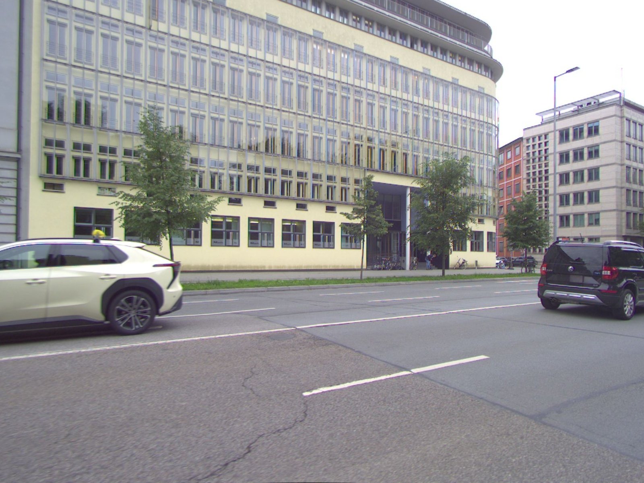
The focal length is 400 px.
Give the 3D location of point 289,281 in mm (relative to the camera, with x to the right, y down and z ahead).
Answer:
(-1422, 1689, 17241)

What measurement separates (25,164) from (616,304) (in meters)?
25.4

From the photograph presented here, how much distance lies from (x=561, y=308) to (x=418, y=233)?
575 inches

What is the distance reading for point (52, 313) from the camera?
19.7 ft

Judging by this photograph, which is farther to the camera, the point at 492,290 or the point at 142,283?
the point at 492,290

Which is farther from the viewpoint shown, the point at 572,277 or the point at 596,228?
the point at 596,228

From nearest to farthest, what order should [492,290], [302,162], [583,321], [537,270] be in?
[583,321] < [537,270] < [492,290] < [302,162]

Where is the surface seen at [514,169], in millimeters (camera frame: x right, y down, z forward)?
(32164, -11658, 67330)

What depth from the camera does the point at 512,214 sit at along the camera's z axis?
28.1 m

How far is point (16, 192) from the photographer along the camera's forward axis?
19908mm

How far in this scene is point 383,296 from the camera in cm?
1211

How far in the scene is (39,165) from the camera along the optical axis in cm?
2036

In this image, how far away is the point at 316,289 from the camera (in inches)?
598

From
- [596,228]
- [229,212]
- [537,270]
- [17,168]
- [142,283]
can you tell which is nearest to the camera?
[142,283]

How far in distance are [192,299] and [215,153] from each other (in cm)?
1972

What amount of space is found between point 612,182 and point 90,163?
201 feet

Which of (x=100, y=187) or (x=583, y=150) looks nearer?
(x=100, y=187)

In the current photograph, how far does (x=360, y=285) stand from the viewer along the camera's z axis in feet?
56.4

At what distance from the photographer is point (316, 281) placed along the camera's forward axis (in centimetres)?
1785

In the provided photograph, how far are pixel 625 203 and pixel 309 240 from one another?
5038 cm

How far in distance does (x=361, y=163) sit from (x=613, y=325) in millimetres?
25088

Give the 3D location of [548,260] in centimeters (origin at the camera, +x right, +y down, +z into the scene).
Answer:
(495, 41, 881)

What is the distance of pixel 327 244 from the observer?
96.8ft
